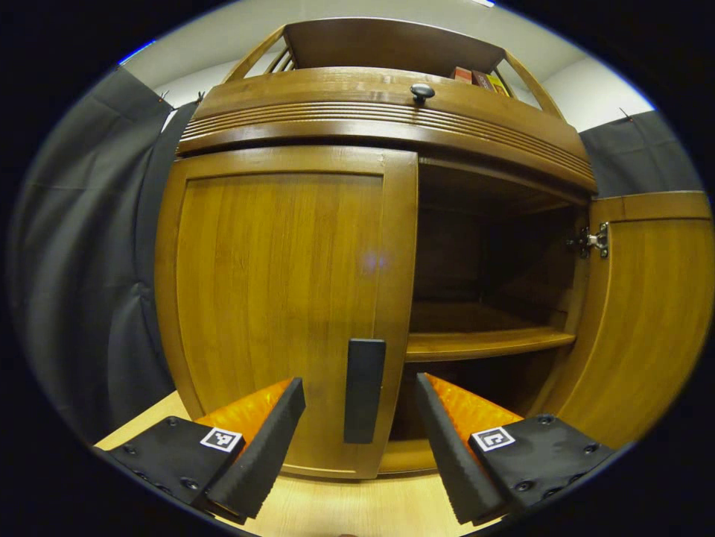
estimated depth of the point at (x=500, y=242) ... 47.3 centimeters
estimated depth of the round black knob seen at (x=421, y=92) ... 18.1 centimeters
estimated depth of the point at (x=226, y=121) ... 19.3 centimeters
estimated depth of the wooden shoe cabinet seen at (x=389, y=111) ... 19.5 centimeters
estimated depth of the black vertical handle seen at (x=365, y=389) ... 21.0 centimeters
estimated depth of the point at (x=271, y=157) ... 20.0 centimeters
